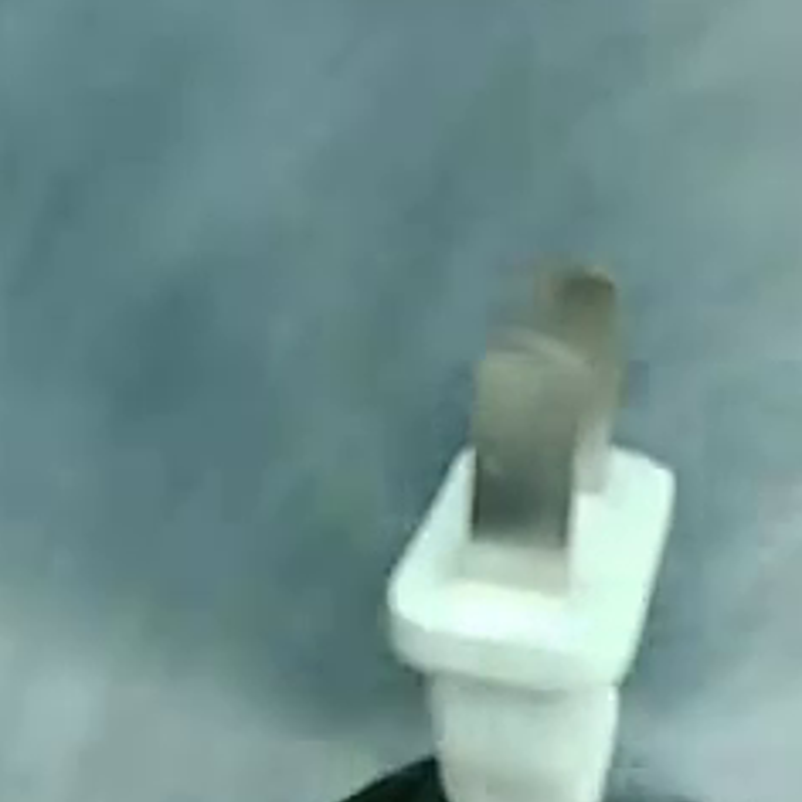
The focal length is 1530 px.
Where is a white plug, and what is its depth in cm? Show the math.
Location: (521, 582)
Edge pixels: (389, 604), (634, 660)
Size in the image = √((634 − 389)² + (660 − 604)²) = 251 px
Physical size ≈ 1.5 cm
Distance = focal length × physical size / size in the image = 1530 × 1.5 / 251 = 9.1 cm
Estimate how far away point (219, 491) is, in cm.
11.7
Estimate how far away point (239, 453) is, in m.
0.12
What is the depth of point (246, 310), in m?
0.11
